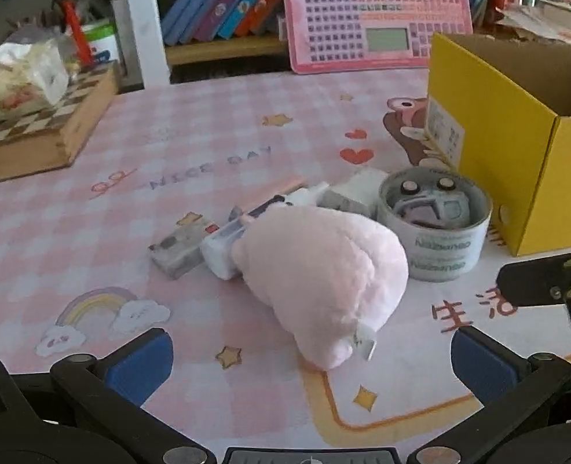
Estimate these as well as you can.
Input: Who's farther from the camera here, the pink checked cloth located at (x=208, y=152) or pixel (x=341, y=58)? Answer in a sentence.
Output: Between the pink checked cloth located at (x=208, y=152) and pixel (x=341, y=58), the greater distance from the camera belongs to pixel (x=341, y=58).
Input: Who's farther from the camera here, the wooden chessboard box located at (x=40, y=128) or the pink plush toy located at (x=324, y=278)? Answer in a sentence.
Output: Between the wooden chessboard box located at (x=40, y=128) and the pink plush toy located at (x=324, y=278), the greater distance from the camera belongs to the wooden chessboard box.
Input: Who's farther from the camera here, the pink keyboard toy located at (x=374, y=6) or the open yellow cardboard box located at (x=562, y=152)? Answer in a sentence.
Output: Between the pink keyboard toy located at (x=374, y=6) and the open yellow cardboard box located at (x=562, y=152), the greater distance from the camera belongs to the pink keyboard toy.
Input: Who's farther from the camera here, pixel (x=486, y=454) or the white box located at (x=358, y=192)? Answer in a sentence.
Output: Between pixel (x=486, y=454) and the white box located at (x=358, y=192), the greater distance from the camera belongs to the white box located at (x=358, y=192).
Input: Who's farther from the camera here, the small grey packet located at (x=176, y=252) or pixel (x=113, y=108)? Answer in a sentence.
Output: Between the small grey packet located at (x=176, y=252) and pixel (x=113, y=108), the greater distance from the camera belongs to pixel (x=113, y=108).
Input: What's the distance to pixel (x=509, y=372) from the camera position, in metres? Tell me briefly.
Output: Looking through the camera, pixel (x=509, y=372) is about 0.093 metres away.
